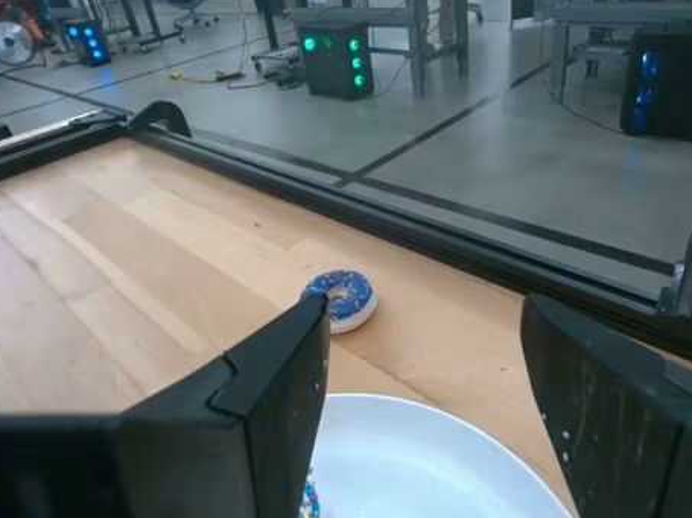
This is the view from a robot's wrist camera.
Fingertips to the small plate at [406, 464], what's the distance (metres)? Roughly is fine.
0.12 m
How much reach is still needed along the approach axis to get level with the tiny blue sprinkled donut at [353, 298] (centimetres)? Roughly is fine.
18 cm
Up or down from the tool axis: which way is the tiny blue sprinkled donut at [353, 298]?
down
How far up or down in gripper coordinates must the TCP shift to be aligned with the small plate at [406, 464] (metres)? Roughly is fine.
down by 0.10 m
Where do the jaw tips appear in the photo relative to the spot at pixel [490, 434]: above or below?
above
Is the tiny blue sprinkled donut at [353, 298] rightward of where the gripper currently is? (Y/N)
N
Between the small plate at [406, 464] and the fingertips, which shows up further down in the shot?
the small plate at [406, 464]
